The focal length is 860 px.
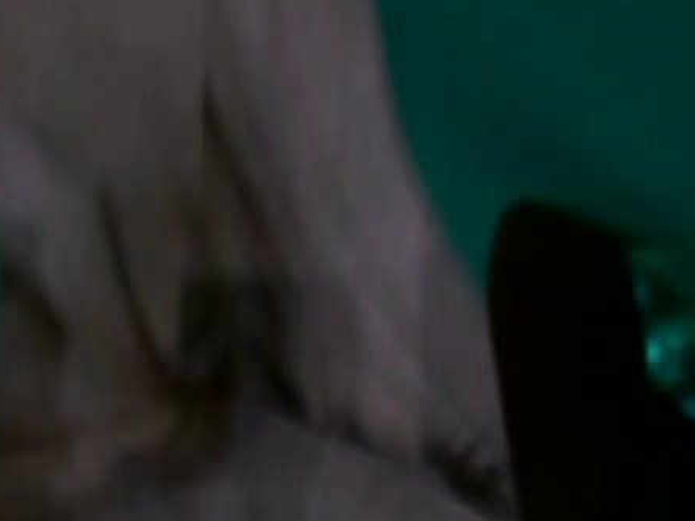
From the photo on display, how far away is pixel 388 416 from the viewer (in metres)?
0.180

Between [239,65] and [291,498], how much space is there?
0.087m

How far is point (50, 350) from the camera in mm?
158

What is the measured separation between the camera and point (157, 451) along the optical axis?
16.7 centimetres

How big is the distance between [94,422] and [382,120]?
81 mm

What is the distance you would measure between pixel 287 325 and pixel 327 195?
0.027 m

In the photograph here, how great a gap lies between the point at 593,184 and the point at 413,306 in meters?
0.046

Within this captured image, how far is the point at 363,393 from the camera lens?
17.7 cm

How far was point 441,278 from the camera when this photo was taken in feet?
0.588

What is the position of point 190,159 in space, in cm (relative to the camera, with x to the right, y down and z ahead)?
(-3.0, -1.9, 16.1)

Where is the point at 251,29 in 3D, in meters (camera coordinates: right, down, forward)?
(-0.018, -0.042, 0.160)

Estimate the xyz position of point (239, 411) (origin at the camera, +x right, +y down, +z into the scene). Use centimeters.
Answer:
(-2.2, 3.1, 17.1)

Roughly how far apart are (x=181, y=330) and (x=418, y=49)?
0.232 ft

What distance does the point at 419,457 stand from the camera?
0.183 metres

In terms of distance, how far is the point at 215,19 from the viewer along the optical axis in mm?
158

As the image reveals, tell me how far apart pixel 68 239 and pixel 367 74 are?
65mm

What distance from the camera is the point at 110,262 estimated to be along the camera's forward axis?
6.28 inches

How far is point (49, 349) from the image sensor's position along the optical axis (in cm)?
15.8
